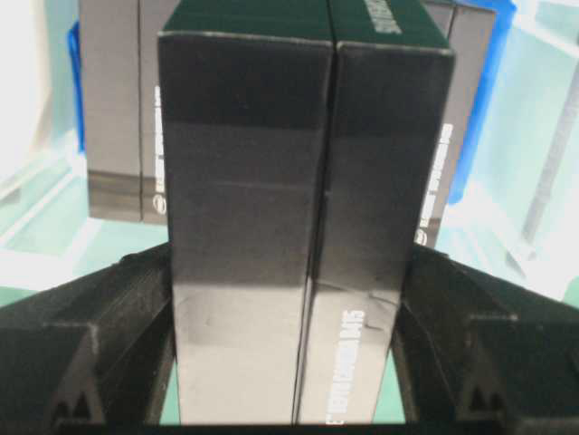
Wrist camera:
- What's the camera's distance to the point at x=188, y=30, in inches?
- It's about 3.9 inches away.
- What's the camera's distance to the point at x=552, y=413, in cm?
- Close to 7.8 centimetres.
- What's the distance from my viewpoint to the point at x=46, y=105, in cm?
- About 35.4 centimetres.
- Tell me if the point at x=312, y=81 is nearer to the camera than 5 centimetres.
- No
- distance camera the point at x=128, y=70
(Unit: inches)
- Roughly 12.1 inches.
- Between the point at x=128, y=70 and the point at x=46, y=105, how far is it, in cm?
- They're about 7.7 centimetres apart.
